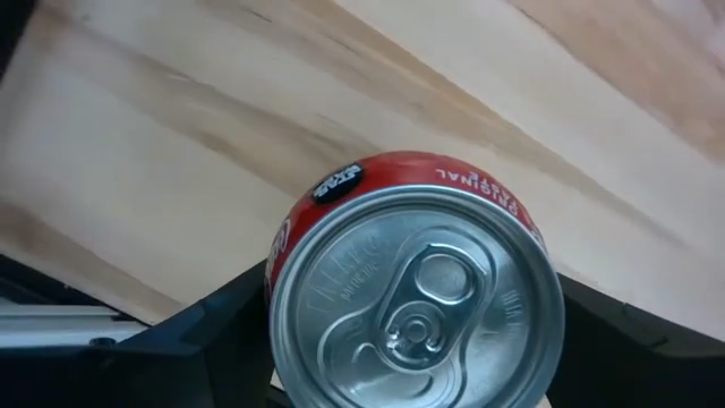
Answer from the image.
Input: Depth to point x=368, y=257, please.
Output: Somewhere near 7 centimetres.
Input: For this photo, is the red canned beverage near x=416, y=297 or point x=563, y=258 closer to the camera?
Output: It's the red canned beverage near x=416, y=297.
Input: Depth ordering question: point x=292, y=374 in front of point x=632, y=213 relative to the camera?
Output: Yes.
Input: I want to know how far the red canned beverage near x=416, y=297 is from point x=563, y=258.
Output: 17 centimetres or so.
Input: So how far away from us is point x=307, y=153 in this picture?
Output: It's 19 centimetres away.
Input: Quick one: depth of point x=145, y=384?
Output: Somewhere near 4 centimetres.
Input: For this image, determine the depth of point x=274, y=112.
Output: Around 19 centimetres.
